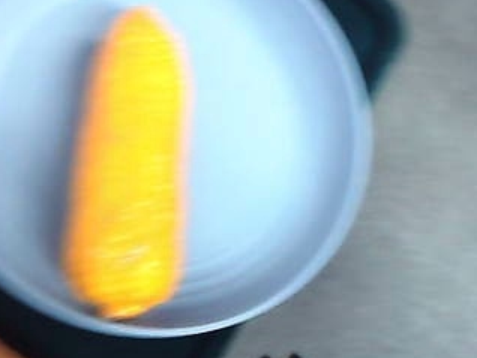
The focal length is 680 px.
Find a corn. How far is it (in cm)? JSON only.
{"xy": [129, 161], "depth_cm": 28.2}
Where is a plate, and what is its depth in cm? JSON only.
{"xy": [285, 89], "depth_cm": 36.2}
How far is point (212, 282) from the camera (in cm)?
32.6
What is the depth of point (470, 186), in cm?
38.6
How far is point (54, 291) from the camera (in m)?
0.289
